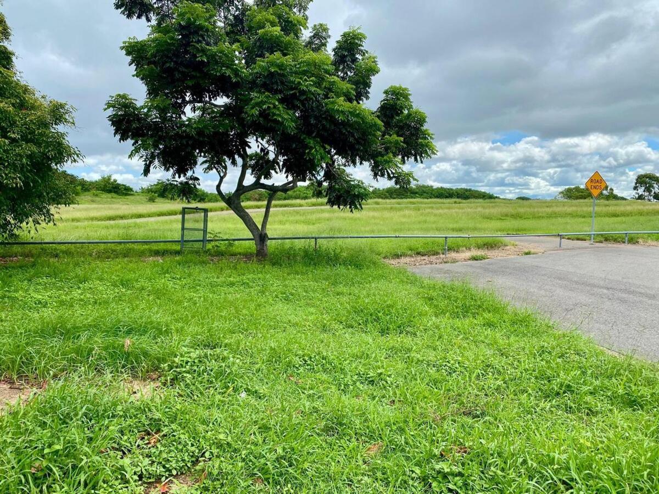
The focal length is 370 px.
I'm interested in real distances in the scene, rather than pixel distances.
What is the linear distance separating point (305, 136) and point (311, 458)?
6880mm

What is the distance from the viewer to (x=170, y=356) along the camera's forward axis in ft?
11.3

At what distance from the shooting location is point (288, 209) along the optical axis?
3553 cm

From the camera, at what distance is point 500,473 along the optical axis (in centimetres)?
211

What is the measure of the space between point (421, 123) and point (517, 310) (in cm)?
623

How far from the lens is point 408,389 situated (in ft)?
10.2

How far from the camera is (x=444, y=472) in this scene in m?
2.16

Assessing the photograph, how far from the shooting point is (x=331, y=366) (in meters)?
3.51

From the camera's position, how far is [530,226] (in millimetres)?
24812

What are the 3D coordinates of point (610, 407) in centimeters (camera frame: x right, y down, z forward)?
(221, 126, 288)

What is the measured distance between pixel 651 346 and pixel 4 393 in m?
6.44

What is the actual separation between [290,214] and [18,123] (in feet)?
78.5

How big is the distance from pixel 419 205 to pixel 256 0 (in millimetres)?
36785

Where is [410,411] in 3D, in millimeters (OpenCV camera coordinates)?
(606, 1231, 2746)

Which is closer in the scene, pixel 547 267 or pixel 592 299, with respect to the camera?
pixel 592 299

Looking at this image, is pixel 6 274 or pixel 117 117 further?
pixel 117 117

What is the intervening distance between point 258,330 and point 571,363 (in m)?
3.31

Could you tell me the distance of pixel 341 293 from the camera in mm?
6434

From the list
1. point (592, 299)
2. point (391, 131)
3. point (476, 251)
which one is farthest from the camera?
point (476, 251)

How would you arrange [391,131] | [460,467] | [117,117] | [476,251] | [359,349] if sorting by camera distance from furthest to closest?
[476,251]
[391,131]
[117,117]
[359,349]
[460,467]

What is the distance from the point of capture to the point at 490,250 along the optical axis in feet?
46.2

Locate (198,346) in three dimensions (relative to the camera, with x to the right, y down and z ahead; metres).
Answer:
(-1.34, 1.02, 3.76)

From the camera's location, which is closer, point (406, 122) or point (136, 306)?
point (136, 306)
